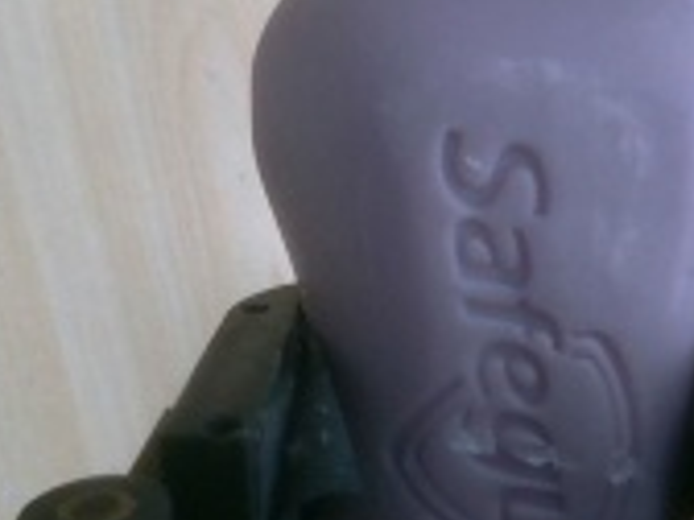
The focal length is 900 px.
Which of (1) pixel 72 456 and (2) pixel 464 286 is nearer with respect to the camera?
(2) pixel 464 286

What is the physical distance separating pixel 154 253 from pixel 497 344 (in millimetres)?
152

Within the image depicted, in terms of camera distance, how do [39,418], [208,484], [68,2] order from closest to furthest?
1. [208,484]
2. [39,418]
3. [68,2]

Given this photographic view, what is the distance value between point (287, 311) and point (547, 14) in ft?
0.126

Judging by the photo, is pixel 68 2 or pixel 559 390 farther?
pixel 68 2

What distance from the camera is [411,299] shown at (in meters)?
0.075

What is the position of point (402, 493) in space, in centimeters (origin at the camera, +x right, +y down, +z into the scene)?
(0.5, 2.1, 7.9)

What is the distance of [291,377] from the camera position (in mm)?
82

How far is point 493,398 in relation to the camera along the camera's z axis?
76mm

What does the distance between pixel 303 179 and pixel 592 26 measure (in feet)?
0.089

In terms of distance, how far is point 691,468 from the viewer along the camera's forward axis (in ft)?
0.273

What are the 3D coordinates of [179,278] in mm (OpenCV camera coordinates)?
(-39, 5, 218)

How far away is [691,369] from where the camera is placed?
8.0cm

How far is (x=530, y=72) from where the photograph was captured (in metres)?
0.073

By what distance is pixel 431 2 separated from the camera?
7.4cm

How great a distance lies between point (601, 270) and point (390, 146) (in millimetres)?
20

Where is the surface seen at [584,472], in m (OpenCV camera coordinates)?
(0.021, 0.019, 0.077)

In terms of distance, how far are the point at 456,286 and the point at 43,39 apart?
0.507 feet

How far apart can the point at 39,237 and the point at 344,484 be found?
0.130 m

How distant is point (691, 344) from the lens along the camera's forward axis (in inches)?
3.08

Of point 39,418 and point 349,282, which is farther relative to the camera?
point 39,418

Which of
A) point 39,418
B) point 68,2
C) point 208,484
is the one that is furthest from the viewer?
point 68,2

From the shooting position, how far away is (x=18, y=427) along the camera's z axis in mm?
181
